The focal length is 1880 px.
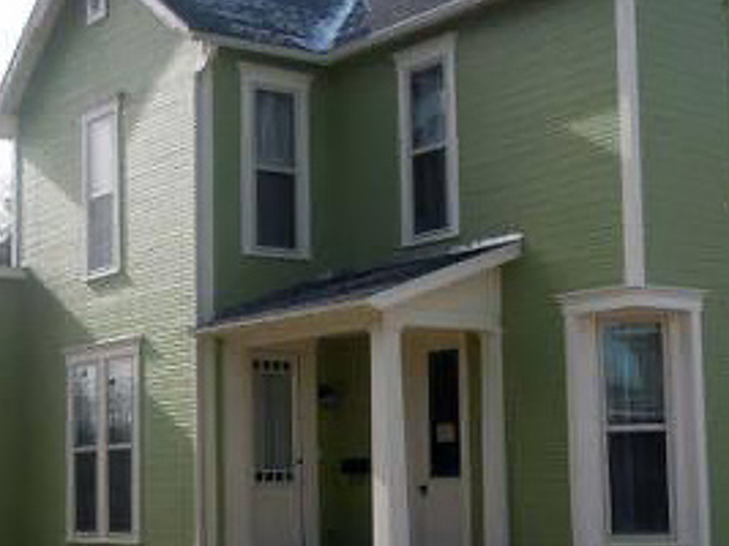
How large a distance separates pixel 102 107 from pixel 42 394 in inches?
121

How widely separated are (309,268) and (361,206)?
764mm

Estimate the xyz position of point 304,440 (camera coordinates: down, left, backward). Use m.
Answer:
(1.52, 0.54, -17.08)

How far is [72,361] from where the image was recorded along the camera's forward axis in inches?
739

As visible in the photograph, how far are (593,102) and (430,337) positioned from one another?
254 cm

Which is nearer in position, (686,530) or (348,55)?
(686,530)

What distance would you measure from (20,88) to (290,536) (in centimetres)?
610

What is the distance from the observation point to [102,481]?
58.9 feet

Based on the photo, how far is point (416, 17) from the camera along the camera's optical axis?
52.9 ft

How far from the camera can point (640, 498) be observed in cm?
1456

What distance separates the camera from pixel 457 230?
627 inches

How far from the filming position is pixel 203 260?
54.4 ft

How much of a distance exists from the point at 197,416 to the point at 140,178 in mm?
2590

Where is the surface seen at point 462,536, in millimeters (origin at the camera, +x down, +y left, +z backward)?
(2153, -804, -15481)

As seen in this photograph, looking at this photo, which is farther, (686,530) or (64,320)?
(64,320)

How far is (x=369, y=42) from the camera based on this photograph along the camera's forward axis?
1684cm

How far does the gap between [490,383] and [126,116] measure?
4.99 meters

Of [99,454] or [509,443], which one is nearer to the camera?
[509,443]

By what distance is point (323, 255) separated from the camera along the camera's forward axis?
17.3m

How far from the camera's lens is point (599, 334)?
14.6m

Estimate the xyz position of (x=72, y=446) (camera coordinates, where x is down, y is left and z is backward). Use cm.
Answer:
(170, 287, -1863)
